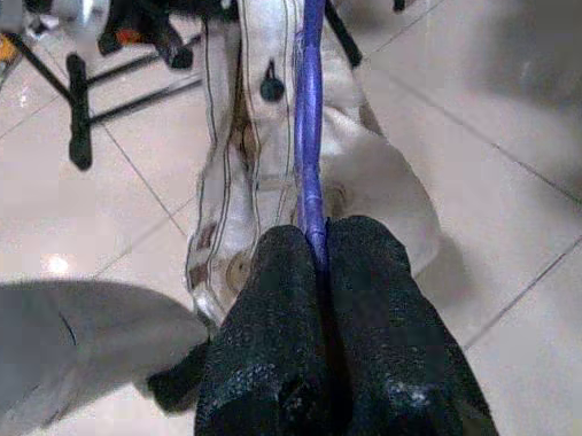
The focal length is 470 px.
1. From where this photo was taken, how far away is pixel (x=413, y=53)? No need to be exact. Say it as you would aloud.
One hundred three centimetres
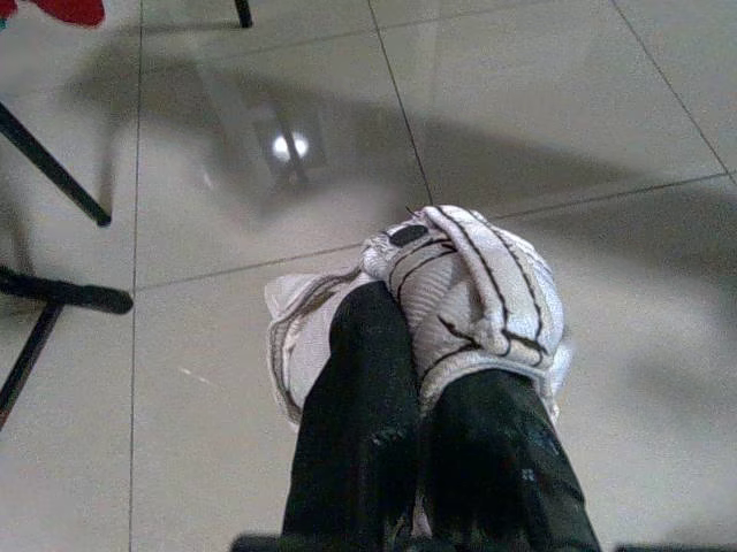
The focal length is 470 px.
2. From where this photo was taken, how far away is pixel (x=154, y=435)? No need to be exact. Say it as you would aloud.
Seventy-six centimetres
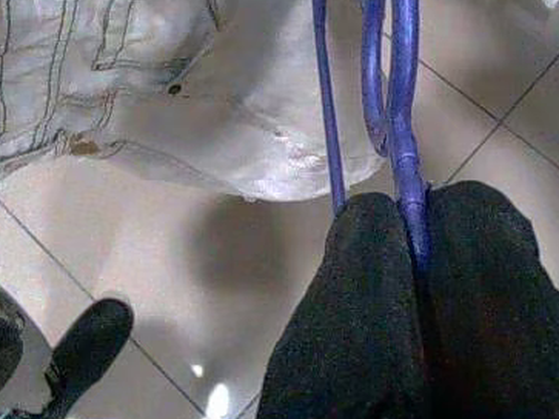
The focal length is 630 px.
3. From where this photo was taken, how far away is pixel (x=23, y=54)? No need to be exact. Say it as you would aloud.
Twenty-eight centimetres
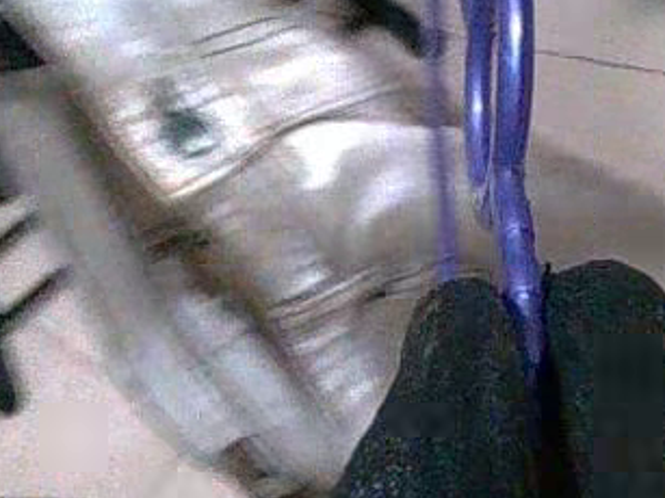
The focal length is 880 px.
4. From where this photo was taken, how far away is pixel (x=590, y=390)? No need to be exact. Say it as you would aloud.
Seven centimetres
